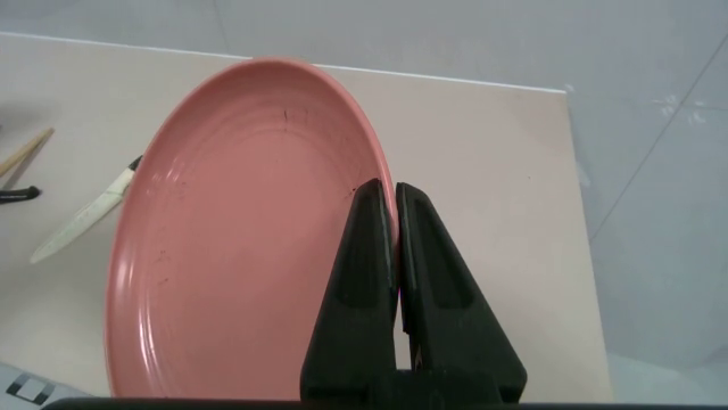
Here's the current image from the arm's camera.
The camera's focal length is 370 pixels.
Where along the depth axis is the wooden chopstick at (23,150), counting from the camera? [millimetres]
The camera sees the wooden chopstick at (23,150) at a depth of 545 millimetres.
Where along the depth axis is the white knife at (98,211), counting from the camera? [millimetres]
The camera sees the white knife at (98,211) at a depth of 451 millimetres.
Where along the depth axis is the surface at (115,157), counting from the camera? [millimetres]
The camera sees the surface at (115,157) at a depth of 547 millimetres.
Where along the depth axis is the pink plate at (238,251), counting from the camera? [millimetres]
The camera sees the pink plate at (238,251) at a depth of 177 millimetres.
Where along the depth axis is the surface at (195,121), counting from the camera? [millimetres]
The camera sees the surface at (195,121) at a depth of 188 millimetres.
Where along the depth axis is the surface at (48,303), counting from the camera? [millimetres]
The camera sees the surface at (48,303) at a depth of 372 millimetres.
